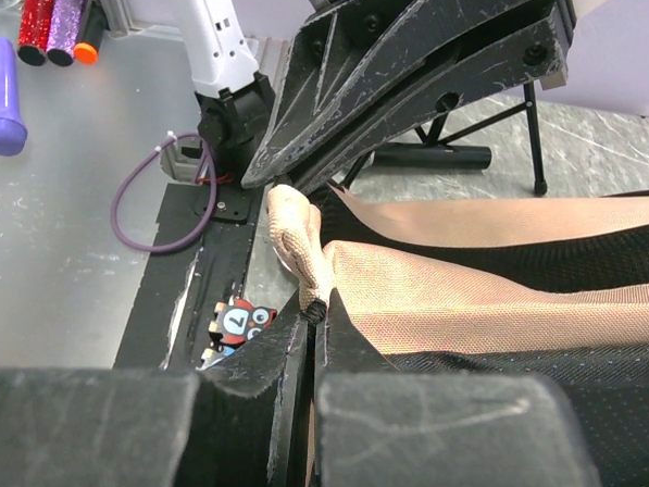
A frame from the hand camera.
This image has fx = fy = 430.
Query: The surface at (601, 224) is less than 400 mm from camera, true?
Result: Yes.
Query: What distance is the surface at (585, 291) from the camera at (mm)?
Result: Approximately 173 mm.
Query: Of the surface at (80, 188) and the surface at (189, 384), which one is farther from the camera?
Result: The surface at (80, 188).
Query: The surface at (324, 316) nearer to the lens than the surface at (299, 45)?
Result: Yes.
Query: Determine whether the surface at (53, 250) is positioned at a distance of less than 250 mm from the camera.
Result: No.
